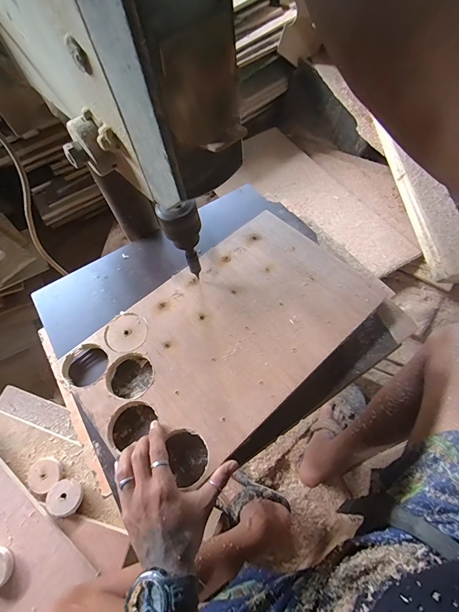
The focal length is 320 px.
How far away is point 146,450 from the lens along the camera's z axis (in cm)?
37.7

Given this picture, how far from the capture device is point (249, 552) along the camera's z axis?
0.61 meters

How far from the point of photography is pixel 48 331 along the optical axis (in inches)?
20.57

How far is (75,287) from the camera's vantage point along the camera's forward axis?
558mm

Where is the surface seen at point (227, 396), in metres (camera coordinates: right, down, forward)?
(-0.002, 0.123, 0.429)

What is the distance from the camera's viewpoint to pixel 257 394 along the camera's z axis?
429 millimetres

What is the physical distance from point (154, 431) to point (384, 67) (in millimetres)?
404

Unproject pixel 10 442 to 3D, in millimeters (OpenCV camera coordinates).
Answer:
(-477, 297, 692)

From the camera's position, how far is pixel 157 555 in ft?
1.05

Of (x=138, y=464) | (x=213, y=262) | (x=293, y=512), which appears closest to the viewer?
(x=138, y=464)

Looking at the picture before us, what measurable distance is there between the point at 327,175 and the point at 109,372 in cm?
97.1

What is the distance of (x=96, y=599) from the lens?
44.0 cm

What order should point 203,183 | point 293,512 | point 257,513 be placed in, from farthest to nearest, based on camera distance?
point 293,512 → point 257,513 → point 203,183

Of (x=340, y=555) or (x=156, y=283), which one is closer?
(x=340, y=555)

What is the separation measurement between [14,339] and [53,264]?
0.52 metres

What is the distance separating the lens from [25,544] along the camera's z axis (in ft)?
1.93

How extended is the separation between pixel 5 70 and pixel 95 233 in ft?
3.01

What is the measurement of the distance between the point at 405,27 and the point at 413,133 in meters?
0.05

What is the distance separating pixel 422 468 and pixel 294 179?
2.963 feet

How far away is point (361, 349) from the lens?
0.48 m

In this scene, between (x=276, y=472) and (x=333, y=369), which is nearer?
(x=333, y=369)

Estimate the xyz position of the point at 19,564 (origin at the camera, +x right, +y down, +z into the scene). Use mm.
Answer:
(-381, 469, 577)

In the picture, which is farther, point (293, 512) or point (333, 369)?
point (293, 512)
